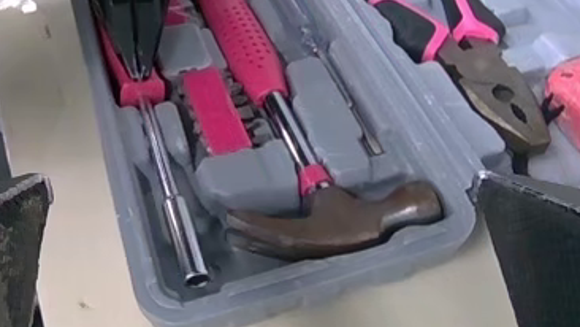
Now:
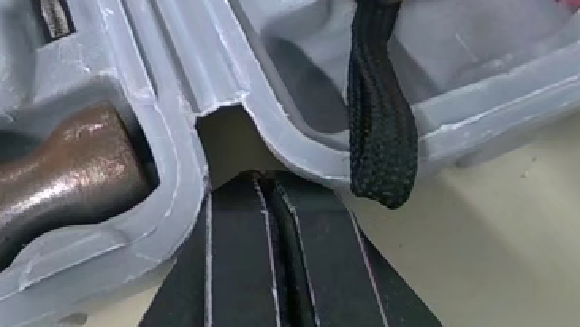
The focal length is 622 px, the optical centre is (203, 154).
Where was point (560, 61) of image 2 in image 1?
out of view
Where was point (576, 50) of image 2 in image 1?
out of view
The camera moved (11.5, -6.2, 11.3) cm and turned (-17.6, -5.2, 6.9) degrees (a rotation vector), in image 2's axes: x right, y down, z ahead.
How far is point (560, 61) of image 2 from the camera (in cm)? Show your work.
In image 1: out of view, so can't triangulate
Depth ~ 8.9 cm
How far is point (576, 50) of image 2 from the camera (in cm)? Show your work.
In image 1: out of view, so can't triangulate
Depth ~ 8.9 cm
